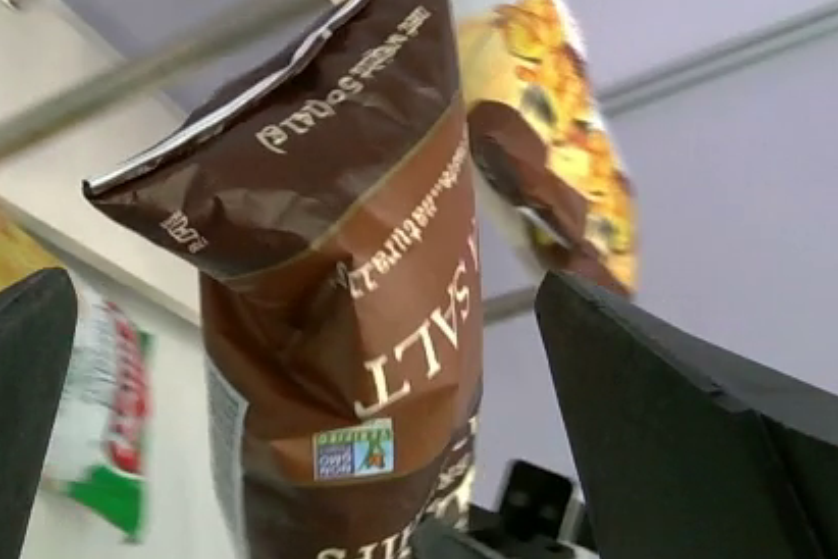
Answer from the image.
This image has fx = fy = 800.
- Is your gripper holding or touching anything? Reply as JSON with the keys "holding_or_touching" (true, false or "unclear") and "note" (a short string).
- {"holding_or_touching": "unclear", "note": "A brown package is between the two dark fingers, but no contact with them is visible."}
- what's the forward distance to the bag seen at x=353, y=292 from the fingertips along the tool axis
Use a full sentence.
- Only counting the approach direction, the bag seen at x=353, y=292 is forward of the fingertip plane by 3.6 centimeters.
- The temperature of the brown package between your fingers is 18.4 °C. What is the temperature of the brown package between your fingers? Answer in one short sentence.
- The brown package's temperature is 18.4 °C.
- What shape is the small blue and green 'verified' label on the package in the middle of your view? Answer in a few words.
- A small rectangle
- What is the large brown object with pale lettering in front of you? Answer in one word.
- Bag
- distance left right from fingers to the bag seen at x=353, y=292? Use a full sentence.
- The side-to-side move that centers the gripper on the bag seen at x=353, y=292 is 1.0 centimeters to the right.
